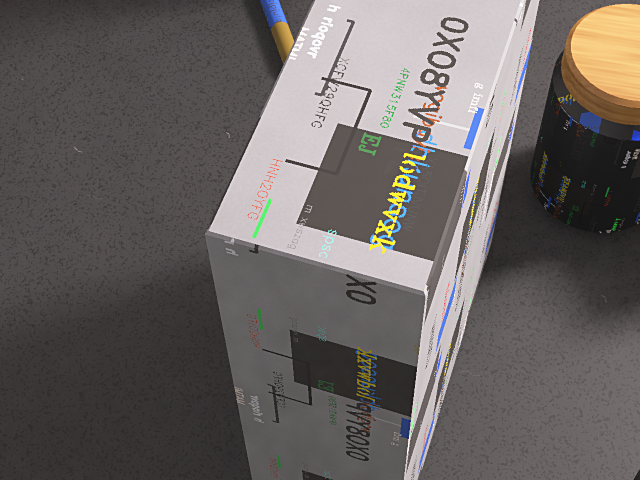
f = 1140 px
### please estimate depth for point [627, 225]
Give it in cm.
53.0 cm

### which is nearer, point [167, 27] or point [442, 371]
point [442, 371]

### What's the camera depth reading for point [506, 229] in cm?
54.0 cm

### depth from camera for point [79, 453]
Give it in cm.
48.4 cm

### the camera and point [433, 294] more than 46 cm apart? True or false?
false

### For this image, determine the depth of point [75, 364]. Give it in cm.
50.7 cm

